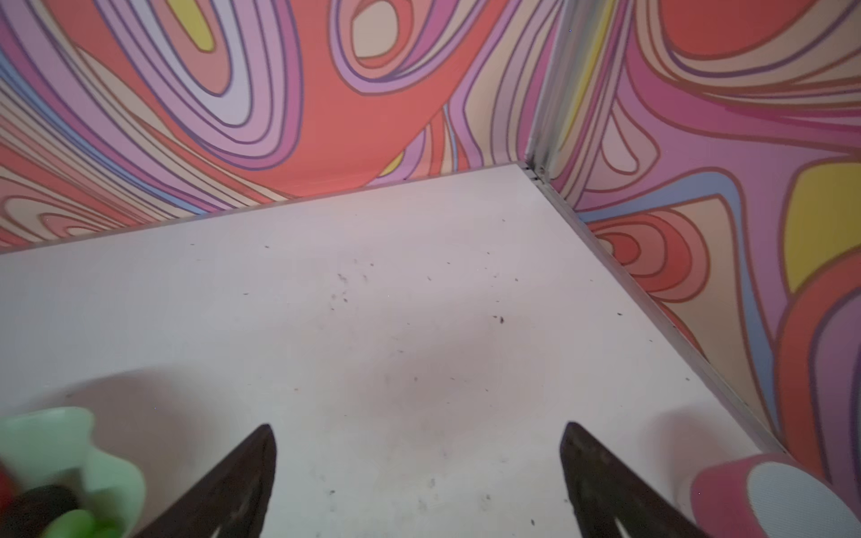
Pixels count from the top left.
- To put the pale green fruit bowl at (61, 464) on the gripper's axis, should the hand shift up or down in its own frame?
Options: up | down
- down
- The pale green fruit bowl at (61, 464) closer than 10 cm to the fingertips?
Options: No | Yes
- No
